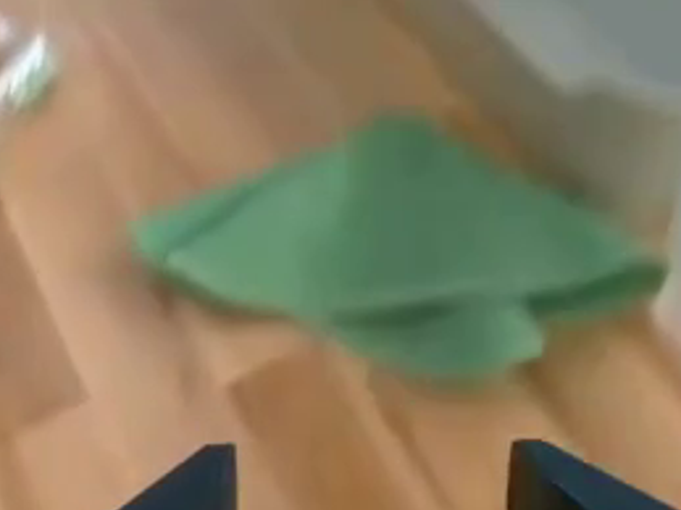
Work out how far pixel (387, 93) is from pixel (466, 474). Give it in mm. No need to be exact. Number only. 169
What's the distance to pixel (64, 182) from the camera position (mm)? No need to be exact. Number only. 346
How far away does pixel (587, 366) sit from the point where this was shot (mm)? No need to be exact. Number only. 299
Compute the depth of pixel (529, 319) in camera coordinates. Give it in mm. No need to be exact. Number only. 281
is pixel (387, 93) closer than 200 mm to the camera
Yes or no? No
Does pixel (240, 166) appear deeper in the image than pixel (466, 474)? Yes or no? Yes
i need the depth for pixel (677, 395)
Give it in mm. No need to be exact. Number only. 292
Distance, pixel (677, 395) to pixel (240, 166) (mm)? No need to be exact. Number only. 186
